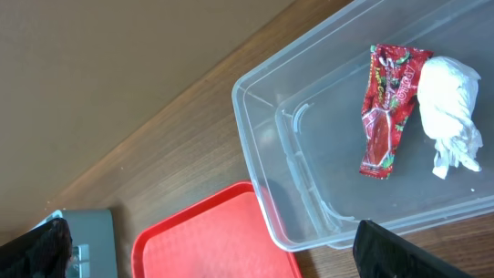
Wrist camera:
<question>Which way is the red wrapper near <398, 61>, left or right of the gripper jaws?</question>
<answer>right</answer>
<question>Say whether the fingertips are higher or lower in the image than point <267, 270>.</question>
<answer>higher</answer>
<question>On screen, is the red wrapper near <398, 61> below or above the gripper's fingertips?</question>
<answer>above</answer>
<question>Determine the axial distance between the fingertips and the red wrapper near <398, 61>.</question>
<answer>8.9 in</answer>
